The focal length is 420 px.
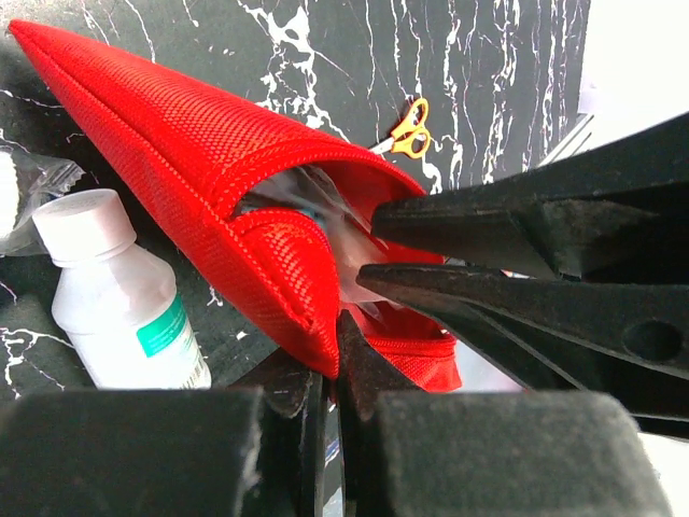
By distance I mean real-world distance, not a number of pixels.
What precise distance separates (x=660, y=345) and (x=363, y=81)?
0.235m

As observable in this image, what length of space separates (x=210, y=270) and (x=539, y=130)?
533 mm

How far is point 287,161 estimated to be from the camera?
0.301ft

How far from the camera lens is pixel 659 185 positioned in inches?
3.52

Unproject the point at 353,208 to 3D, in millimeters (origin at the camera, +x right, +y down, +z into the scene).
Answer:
(6, -18, 143)

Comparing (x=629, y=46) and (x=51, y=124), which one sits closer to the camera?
(x=51, y=124)

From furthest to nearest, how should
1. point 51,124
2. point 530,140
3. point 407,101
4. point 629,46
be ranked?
point 629,46, point 530,140, point 407,101, point 51,124

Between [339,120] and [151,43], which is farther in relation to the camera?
[339,120]

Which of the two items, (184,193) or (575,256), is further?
(575,256)

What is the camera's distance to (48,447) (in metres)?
0.031

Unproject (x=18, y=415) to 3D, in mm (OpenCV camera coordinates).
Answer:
(-25, 12, 32)

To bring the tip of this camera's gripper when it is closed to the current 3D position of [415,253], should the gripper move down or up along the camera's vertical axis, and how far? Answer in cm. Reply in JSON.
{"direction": "up", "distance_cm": 2.2}

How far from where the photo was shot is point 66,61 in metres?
0.112

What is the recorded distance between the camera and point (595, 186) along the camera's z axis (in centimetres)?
9.8

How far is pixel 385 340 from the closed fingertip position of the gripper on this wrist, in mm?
32

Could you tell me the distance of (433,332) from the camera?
0.184m

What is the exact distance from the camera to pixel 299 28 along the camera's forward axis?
0.224m

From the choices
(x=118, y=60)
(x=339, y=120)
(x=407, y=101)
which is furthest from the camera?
(x=407, y=101)

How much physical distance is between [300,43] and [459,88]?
0.181 m

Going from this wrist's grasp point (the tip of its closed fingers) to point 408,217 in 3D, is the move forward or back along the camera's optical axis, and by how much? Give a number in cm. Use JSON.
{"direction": "back", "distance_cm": 2.0}

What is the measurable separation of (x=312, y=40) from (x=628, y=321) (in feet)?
0.698

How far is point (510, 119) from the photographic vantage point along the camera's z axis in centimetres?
44.9

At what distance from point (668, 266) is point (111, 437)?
133mm

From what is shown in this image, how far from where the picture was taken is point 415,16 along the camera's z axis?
291 millimetres

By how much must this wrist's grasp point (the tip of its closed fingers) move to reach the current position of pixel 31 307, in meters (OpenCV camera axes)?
(-0.121, 0.000, 0.019)

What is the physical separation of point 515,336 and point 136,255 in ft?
0.444

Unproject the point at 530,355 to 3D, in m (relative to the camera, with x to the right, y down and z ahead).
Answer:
(0.062, 0.030, 0.135)
